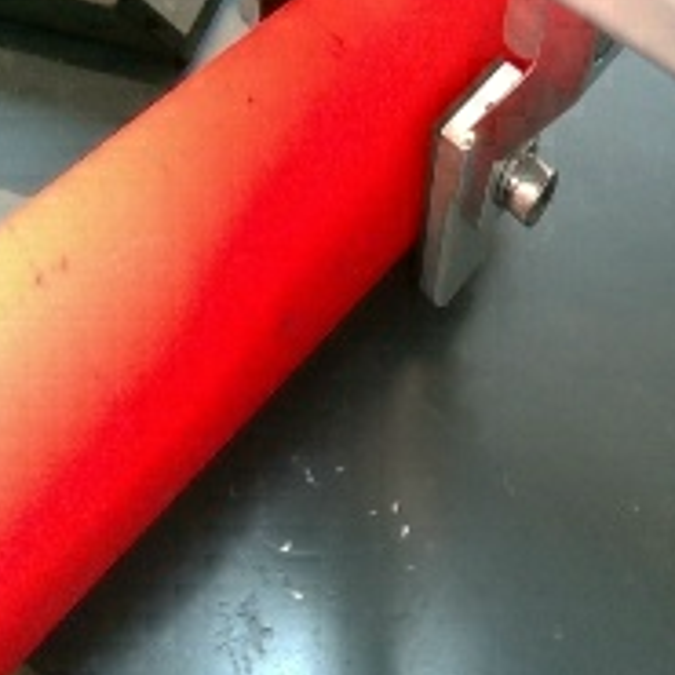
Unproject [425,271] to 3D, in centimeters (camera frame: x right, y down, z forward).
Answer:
(2.2, -1.2, 14.2)

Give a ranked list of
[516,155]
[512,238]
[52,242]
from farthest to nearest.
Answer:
[512,238] > [516,155] > [52,242]

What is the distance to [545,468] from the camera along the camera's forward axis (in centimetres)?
12.9

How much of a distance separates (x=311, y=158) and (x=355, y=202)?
0.038 feet

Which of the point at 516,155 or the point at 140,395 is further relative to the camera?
the point at 516,155

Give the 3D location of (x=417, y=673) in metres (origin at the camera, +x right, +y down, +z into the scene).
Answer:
(0.016, 0.048, 0.112)

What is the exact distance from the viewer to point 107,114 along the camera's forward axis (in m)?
0.178

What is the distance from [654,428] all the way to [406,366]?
0.058 m

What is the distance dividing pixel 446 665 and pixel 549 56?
0.091 meters

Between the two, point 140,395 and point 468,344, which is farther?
point 468,344

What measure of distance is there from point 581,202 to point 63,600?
5.81 inches

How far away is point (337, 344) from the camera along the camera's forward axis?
0.142 m

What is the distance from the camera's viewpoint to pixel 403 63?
0.410 ft

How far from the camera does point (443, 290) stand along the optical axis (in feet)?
0.466

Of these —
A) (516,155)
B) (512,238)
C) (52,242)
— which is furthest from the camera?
(512,238)

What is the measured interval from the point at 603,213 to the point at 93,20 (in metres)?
0.154

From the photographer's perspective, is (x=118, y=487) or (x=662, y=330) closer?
(x=118, y=487)

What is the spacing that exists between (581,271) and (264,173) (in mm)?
89

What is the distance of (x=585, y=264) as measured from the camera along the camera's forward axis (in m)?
0.152

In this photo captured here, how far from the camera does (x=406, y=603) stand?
0.385ft

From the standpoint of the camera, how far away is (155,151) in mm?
111

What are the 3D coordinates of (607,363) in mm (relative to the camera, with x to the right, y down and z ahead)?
(66, 5, 140)

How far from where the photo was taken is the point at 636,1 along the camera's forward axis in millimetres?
60
